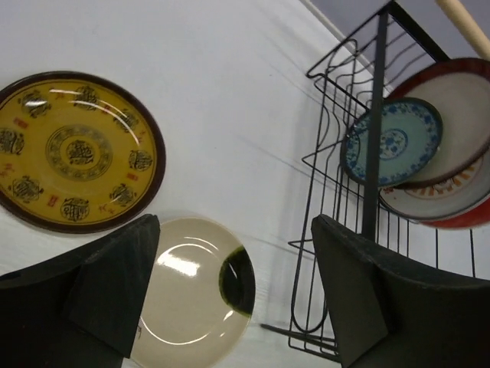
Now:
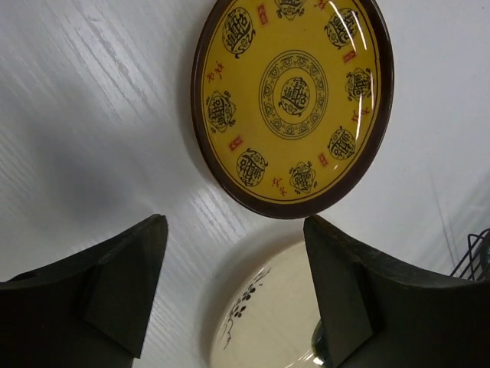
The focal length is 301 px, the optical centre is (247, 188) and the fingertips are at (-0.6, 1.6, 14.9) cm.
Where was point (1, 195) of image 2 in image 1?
out of view
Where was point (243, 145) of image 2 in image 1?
[60, 199]
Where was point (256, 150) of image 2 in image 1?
[72, 197]
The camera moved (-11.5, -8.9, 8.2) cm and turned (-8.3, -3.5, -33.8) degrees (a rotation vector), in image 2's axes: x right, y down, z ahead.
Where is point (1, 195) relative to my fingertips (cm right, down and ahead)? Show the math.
In image 1: out of view, so can't triangulate
Depth by eye ~ 13.2 cm
Right of the camera ~ -11.0 cm
Down from the camera ~ 0.3 cm
Offset = (right, down, depth) - fingertips = (-11.0, 0.3, 13.2) - (-0.6, 1.6, 14.9) = (-10.4, -1.3, -1.7) cm
Between the fingers? no
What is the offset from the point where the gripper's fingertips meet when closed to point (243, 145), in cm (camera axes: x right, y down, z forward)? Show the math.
In image 1: (60, 199)
Lens distortion: small
Without the rotation = (60, 199) rotated by (8.3, 3.5, 33.8) degrees = (116, 57)
Disparity in x = 116 - 243 = -127 px
Pixels from centre = 116 - 247 = -131 px
Depth = (focal length * move right - pixels from centre * move ahead) / disparity = (301 * (-11.5) - (-131) * 8.2) / (-127) = (-3461.5 - (-1074.2)) / (-127) = -2387.3 / (-127) = 18.8 cm
Right of the camera = (x - centre x) * depth / focal length = (243 - 247) * 18.8 / 301 = -0.2 cm
Down from the camera = (y - centre y) * depth / focal length = (145 - 188) * 18.8 / 301 = -2.7 cm
Offset = (right, down, depth) - fingertips = (-0.2, -2.7, 18.8) - (-0.6, 1.6, 14.9) = (0.4, -4.3, 3.9) cm
Between the fingers? no
